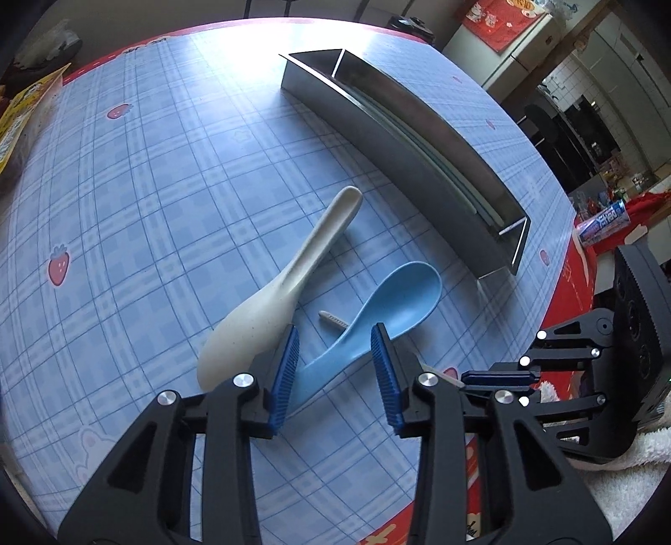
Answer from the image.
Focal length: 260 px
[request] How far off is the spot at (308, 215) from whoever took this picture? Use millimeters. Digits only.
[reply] 173
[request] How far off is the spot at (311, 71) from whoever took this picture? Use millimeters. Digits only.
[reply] 177
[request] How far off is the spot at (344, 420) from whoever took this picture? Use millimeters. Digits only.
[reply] 135
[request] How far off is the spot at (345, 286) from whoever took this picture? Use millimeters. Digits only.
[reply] 164
